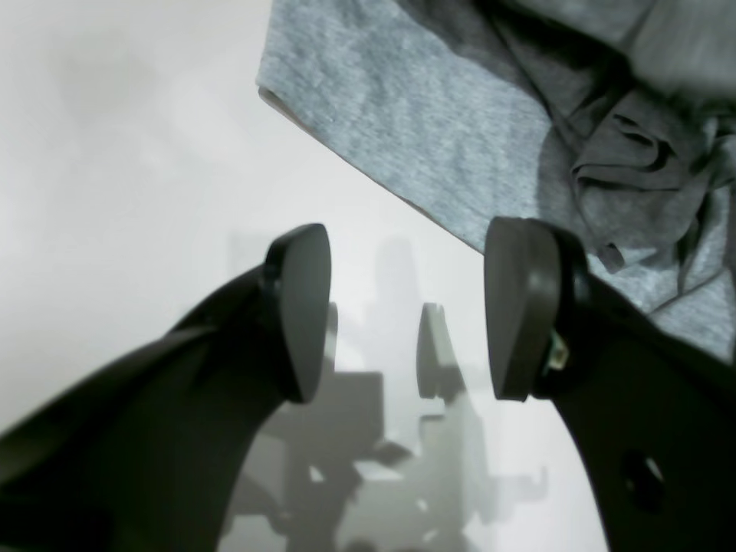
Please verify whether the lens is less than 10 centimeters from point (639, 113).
No
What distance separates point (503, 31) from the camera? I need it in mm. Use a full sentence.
In this image, the depth of point (503, 31) is roughly 231 millimeters.
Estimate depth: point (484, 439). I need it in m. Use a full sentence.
Seen from the camera, point (484, 439) lies at a depth of 0.226 meters.
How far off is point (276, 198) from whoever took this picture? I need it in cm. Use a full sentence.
Relative to the camera, point (276, 198) sits at a depth of 23.5 centimeters.
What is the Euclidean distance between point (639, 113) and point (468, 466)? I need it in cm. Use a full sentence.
The vector from point (639, 113) to point (468, 466) has a length of 21.1 centimeters.
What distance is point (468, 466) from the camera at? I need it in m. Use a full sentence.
From the viewpoint of this photo, point (468, 466) is 0.225 meters away.
